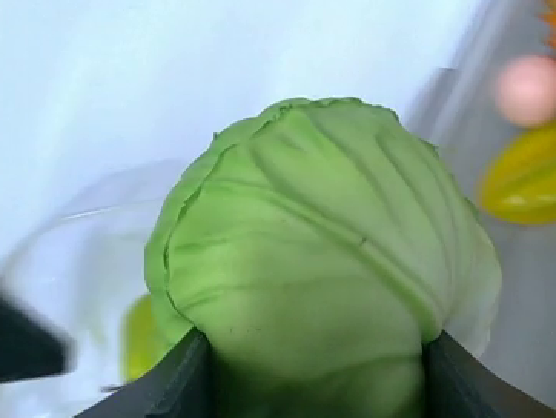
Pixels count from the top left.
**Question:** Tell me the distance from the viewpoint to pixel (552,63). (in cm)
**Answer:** 37 centimetres

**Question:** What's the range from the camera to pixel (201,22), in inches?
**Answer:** 24 inches

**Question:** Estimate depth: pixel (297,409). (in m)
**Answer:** 0.12 metres

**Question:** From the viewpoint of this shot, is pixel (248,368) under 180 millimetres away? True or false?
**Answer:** true

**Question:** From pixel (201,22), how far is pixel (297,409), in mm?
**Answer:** 543 millimetres

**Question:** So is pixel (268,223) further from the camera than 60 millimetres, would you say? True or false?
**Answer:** true

